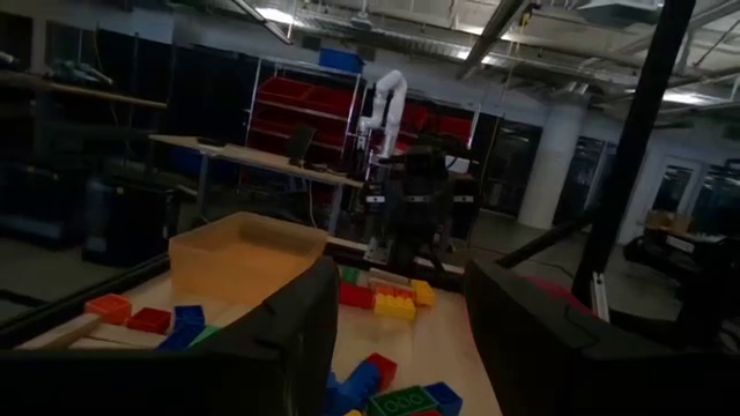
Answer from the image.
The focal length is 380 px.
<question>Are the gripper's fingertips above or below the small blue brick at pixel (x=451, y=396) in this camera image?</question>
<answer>above</answer>
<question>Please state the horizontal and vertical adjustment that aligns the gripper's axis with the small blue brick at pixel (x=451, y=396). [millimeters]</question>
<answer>right by 72 millimeters, then down by 260 millimeters</answer>
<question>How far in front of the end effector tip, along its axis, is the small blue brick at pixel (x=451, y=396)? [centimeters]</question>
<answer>20.4 centimeters</answer>
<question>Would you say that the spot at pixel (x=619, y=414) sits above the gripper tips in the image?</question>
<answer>no</answer>
